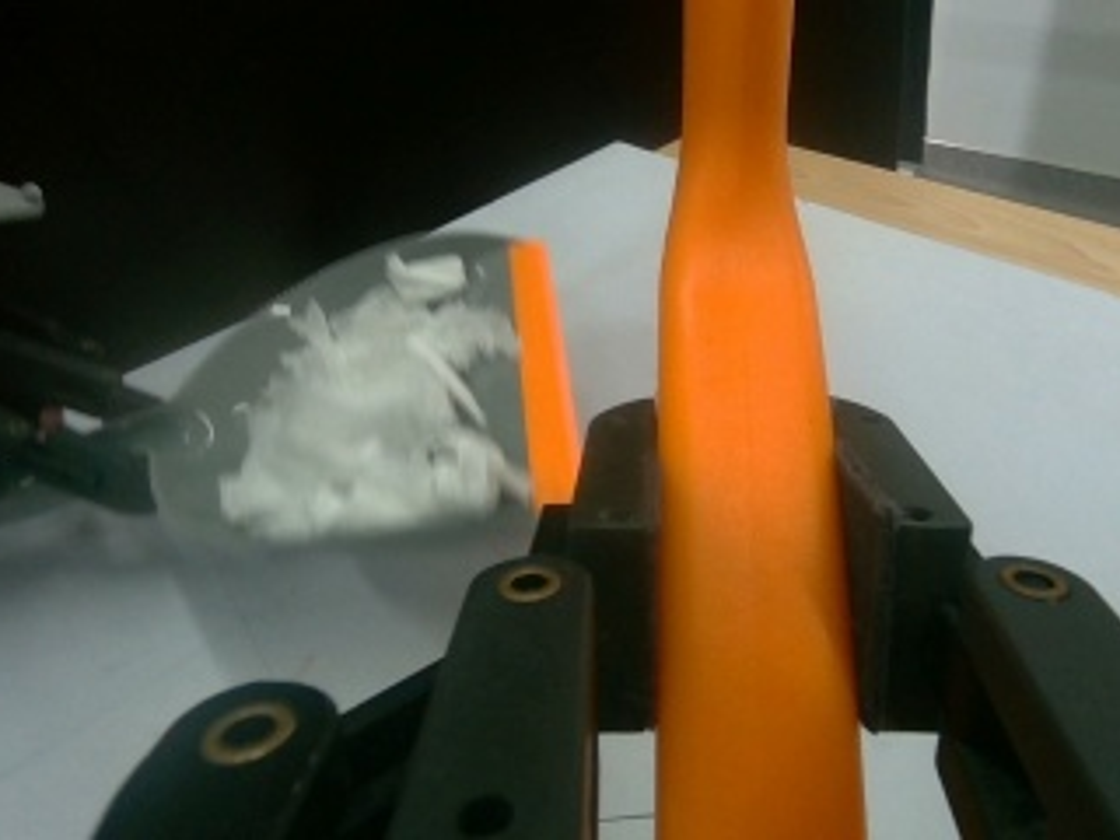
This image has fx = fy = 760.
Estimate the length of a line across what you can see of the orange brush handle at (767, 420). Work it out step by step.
Actual span ≈ 2.1 cm
Opposite edges: (659, 420), (831, 420)
Span in the image = 831 - 659 = 172 px
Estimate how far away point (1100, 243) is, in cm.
44.4
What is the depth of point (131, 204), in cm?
45.0
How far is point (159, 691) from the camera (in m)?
0.279
